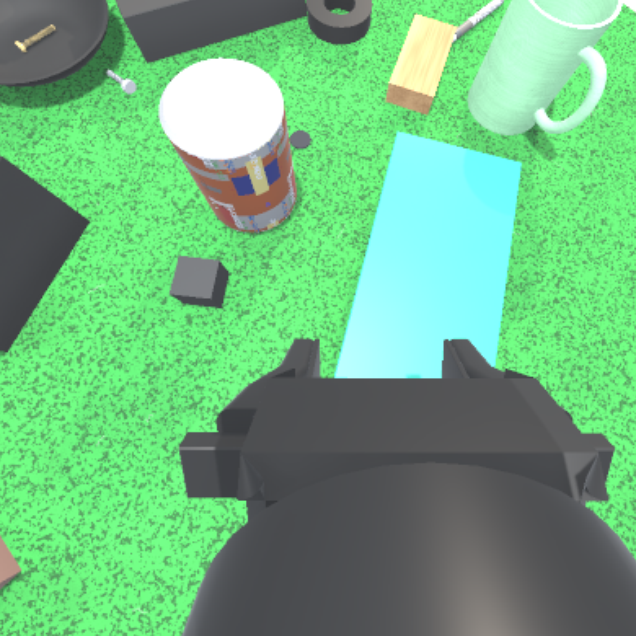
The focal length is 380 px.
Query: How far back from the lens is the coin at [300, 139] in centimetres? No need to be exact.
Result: 33
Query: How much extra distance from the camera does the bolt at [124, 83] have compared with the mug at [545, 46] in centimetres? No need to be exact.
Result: 10
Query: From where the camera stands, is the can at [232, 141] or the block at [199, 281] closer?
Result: can
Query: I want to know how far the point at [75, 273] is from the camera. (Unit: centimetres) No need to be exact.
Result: 32
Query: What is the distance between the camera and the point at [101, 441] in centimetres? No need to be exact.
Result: 29
